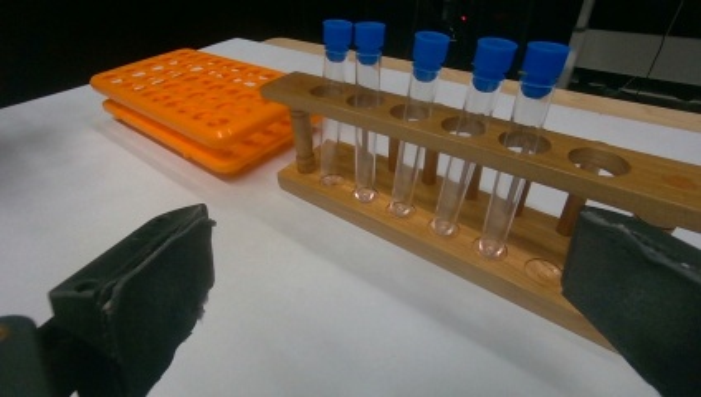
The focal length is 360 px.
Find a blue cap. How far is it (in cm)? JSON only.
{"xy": [432, 42], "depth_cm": 16.2}
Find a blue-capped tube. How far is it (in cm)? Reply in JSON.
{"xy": [495, 53], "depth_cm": 14.9}
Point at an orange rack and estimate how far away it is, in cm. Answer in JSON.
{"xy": [184, 95], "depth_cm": 33.6}
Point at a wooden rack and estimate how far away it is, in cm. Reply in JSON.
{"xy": [648, 186], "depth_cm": 13.5}
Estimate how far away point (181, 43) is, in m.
1.23
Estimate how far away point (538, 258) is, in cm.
20.1
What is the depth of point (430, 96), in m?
0.18
